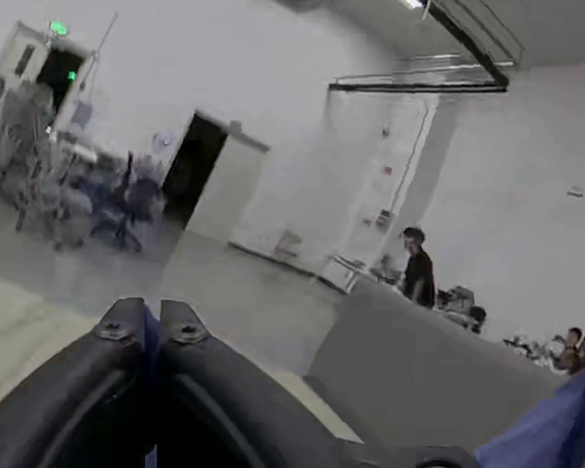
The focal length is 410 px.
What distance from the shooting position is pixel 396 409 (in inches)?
55.19

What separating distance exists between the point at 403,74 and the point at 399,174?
7.109 ft

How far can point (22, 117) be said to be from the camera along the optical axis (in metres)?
2.991

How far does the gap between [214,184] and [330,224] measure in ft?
8.608

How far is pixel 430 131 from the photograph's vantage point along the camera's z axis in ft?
25.722

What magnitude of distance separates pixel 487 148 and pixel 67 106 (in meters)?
7.553

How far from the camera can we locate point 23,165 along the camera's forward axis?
3.124 metres

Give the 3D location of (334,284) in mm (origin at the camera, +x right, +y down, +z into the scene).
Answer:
(866, 1024, 8556)

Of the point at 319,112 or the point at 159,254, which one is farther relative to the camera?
the point at 319,112

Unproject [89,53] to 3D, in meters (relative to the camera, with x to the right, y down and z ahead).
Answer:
(-3.239, -2.901, 5.658)

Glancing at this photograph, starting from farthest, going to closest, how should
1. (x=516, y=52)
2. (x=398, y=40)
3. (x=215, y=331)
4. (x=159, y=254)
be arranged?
(x=398, y=40) → (x=516, y=52) → (x=159, y=254) → (x=215, y=331)

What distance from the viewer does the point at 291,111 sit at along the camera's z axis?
765.9cm

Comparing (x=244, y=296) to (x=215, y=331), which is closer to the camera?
(x=215, y=331)

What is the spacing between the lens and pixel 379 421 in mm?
1434

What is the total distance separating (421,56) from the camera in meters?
8.145

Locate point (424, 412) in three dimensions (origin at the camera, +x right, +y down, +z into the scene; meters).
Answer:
(0.466, 0.601, 1.314)

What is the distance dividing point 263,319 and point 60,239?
2218 mm

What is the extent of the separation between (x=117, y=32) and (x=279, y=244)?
4.990 m

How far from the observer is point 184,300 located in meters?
3.742

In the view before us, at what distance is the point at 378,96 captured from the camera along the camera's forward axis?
8525 millimetres

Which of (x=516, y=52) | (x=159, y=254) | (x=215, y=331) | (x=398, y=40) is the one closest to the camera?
(x=215, y=331)

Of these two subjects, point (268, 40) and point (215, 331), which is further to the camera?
point (268, 40)

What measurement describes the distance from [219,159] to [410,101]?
425.0cm
